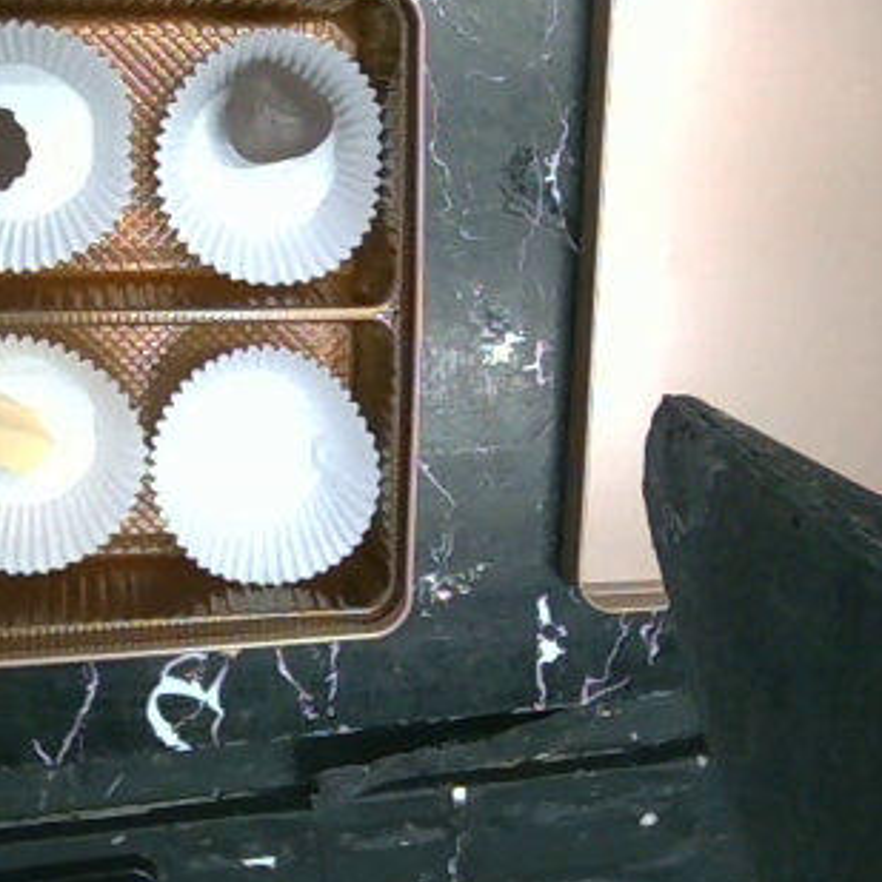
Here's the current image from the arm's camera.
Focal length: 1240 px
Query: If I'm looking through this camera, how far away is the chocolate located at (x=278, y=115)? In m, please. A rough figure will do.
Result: 0.39 m.
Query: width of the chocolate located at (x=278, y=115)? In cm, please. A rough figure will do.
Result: 3 cm.
